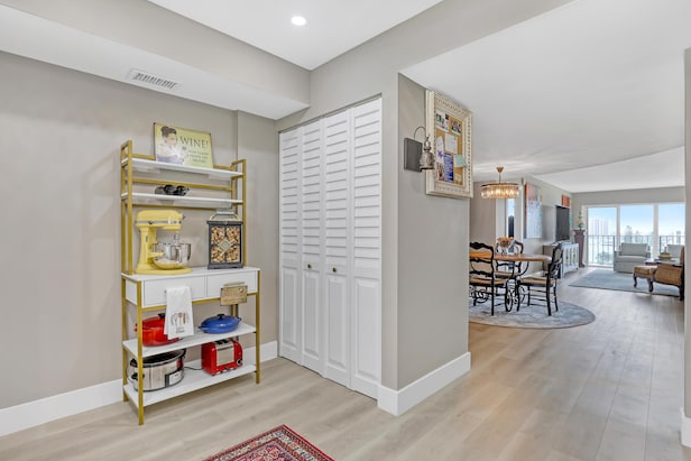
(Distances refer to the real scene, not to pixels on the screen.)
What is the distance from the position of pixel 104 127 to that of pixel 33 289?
1.16 m

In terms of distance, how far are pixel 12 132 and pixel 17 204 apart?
0.44m

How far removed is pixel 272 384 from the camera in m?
2.76

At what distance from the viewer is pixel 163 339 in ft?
7.75

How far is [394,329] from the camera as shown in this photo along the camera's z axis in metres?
2.36

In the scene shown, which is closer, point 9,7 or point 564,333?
point 9,7

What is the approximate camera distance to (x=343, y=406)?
7.95 feet

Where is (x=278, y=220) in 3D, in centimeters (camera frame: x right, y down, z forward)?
(-64, -10, 335)

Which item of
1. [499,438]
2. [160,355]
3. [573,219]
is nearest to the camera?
[499,438]

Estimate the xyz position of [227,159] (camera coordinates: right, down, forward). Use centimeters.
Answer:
(-104, -62, 308)

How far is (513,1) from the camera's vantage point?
5.95ft

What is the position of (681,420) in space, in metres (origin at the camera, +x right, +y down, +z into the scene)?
(2.07, 1.17, 2.17)

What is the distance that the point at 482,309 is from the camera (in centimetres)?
541

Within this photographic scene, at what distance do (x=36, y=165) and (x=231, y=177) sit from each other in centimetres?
127

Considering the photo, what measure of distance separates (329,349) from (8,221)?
2.27 m

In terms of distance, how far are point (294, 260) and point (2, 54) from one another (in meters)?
2.33

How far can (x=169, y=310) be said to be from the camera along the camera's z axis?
2240mm

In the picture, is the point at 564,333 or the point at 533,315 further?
the point at 533,315

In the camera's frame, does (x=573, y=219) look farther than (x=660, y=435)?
Yes

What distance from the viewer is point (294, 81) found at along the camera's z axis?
285 cm

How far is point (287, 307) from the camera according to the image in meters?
3.24

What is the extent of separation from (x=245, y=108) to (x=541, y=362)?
139 inches

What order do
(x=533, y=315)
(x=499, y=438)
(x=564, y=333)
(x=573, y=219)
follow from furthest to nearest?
1. (x=573, y=219)
2. (x=533, y=315)
3. (x=564, y=333)
4. (x=499, y=438)
